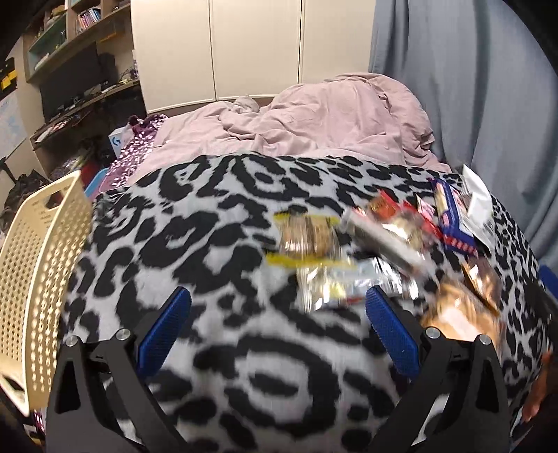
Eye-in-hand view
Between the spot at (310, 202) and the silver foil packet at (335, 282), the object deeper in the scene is the spot at (310, 202).
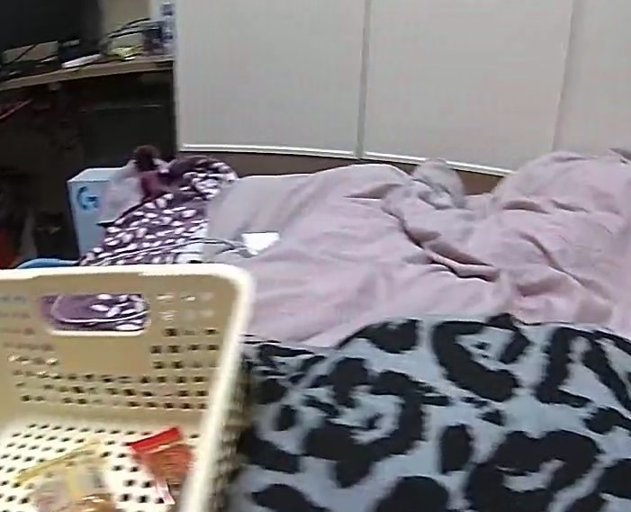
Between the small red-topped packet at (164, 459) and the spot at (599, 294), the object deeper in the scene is the spot at (599, 294).
